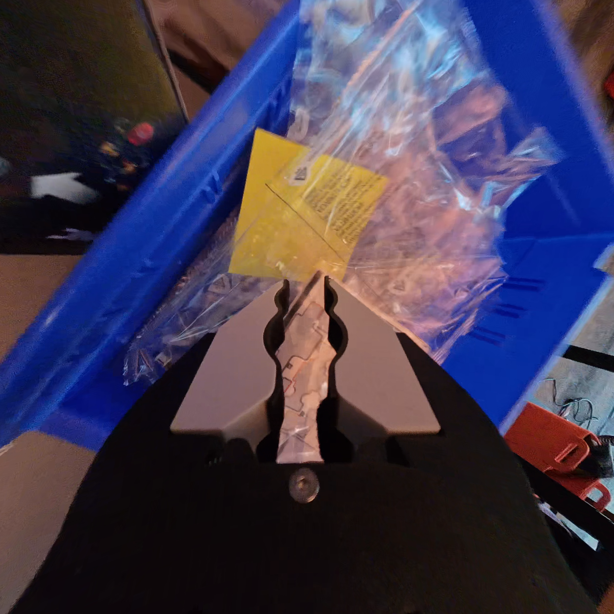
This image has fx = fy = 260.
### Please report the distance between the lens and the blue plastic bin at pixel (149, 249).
0.104m

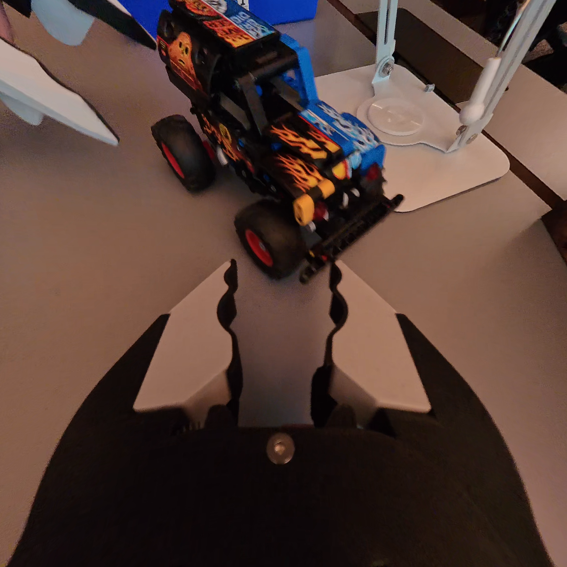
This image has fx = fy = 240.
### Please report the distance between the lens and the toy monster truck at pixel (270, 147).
0.142m

